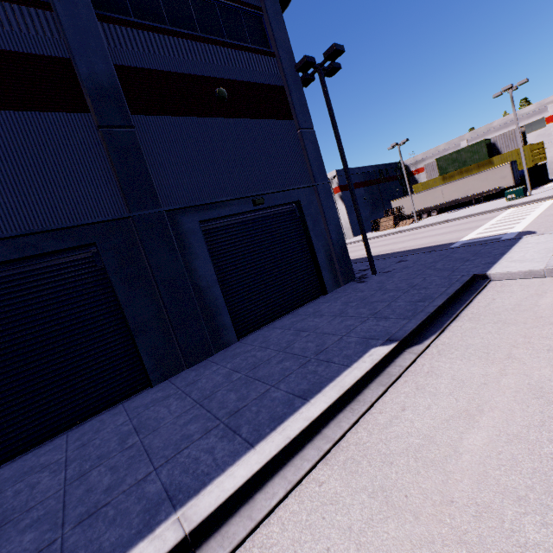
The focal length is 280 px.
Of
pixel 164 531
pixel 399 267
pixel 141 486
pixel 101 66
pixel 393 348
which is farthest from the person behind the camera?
pixel 399 267

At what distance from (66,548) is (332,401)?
4.06m

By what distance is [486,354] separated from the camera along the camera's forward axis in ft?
17.1

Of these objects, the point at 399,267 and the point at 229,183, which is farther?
the point at 399,267

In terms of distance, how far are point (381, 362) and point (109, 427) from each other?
6304 mm

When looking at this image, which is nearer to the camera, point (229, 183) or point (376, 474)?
point (376, 474)

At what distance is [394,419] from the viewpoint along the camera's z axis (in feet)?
14.2

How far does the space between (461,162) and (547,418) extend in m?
46.7

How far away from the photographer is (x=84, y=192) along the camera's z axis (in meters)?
7.54

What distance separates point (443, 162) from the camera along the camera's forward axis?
41.5m

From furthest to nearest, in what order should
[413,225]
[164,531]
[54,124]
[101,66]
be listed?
[413,225] > [101,66] > [54,124] > [164,531]

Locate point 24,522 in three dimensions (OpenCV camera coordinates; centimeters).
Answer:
(-384, 375, 421)

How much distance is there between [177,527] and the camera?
3.31 meters

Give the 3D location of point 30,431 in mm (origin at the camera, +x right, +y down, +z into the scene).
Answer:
(-6005, 3789, 6754)

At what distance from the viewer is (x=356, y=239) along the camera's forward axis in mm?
38188

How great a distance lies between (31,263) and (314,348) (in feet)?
24.9

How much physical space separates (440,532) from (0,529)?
6169 mm

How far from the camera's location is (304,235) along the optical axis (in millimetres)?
12719

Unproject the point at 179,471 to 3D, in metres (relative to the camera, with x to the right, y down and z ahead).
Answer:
(-1.50, 3.01, 4.27)

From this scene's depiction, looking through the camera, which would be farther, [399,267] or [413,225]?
[413,225]

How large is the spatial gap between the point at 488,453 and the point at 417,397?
1.33m

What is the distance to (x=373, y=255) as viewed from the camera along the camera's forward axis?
21.4 metres

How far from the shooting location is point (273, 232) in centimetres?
1167
